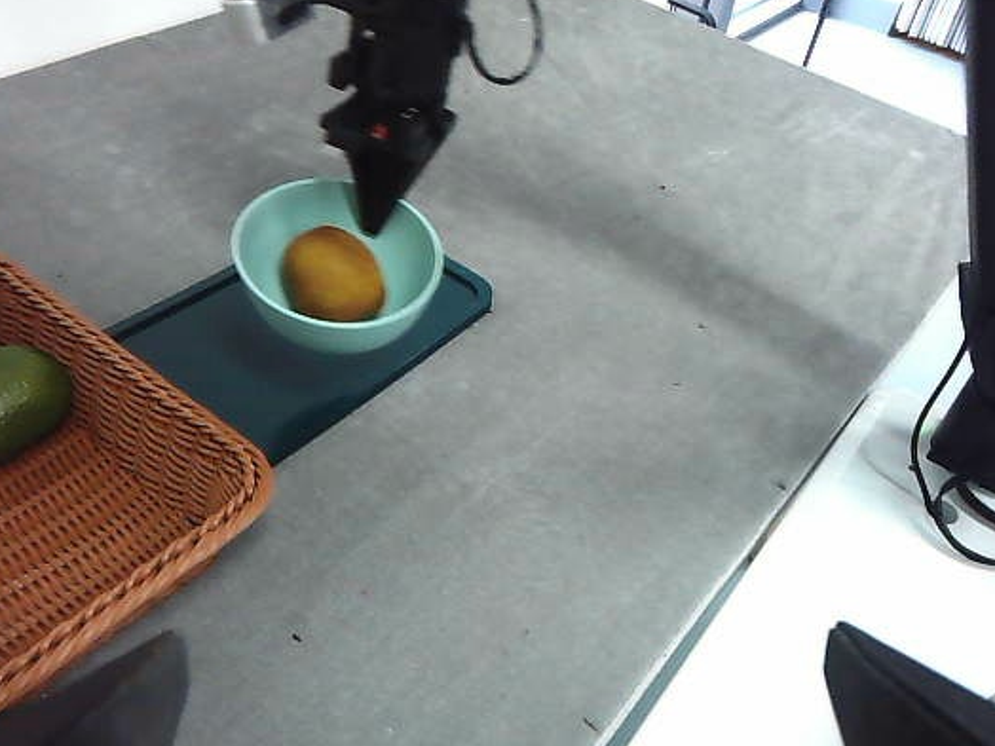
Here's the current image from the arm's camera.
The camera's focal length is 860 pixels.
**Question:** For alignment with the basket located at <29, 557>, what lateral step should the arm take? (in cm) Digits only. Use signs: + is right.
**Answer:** -25.4

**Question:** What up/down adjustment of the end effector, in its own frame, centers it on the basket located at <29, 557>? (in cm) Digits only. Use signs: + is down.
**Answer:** 14.5

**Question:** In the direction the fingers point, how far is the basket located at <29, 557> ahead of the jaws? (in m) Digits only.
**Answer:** 0.301

